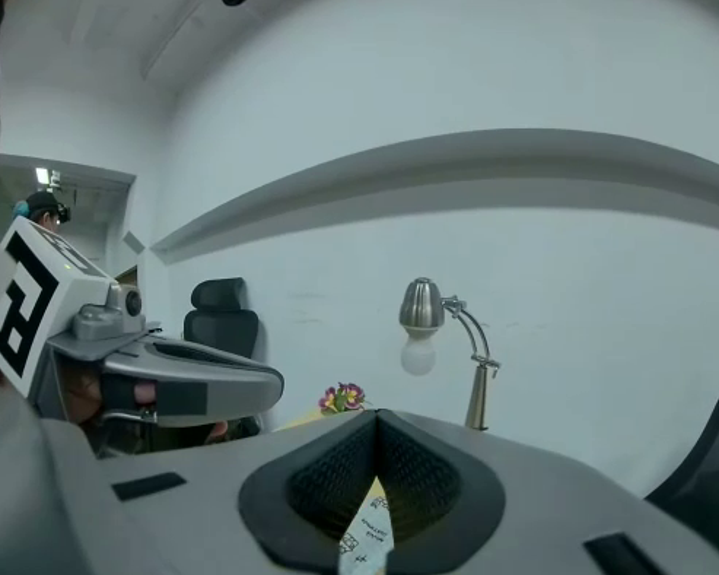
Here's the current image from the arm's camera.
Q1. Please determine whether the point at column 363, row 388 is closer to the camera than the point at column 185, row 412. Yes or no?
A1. No

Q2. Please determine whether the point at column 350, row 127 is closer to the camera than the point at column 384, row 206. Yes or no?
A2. Yes

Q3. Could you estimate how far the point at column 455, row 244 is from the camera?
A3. Approx. 62.6 cm

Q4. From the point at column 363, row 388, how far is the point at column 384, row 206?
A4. Approx. 65.7 cm

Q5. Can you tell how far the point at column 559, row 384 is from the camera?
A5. Approx. 46.7 cm

